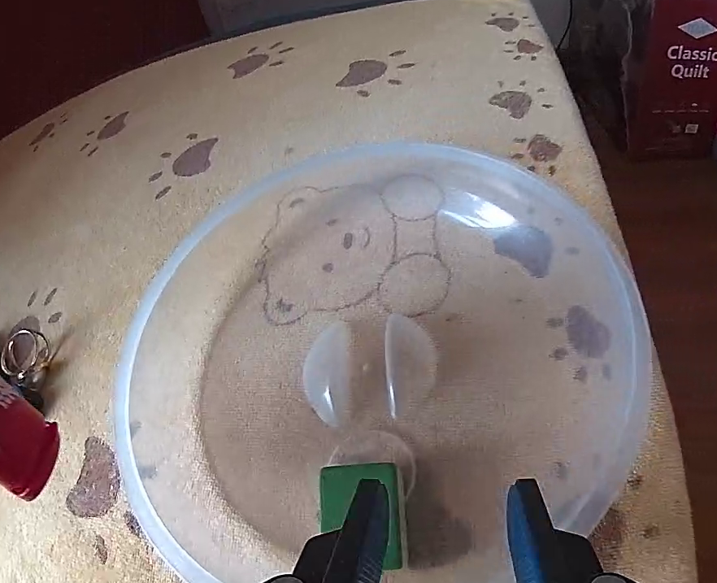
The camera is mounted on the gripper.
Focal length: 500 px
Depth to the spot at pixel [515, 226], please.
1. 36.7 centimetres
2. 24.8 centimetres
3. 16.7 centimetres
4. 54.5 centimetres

2

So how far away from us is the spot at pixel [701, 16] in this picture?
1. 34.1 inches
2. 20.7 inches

1

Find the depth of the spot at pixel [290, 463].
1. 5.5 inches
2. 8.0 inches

2

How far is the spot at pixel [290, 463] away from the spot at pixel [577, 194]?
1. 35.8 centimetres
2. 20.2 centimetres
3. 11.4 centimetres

2

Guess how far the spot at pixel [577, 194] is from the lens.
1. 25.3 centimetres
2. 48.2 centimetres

1

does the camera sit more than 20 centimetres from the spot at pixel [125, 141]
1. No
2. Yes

2

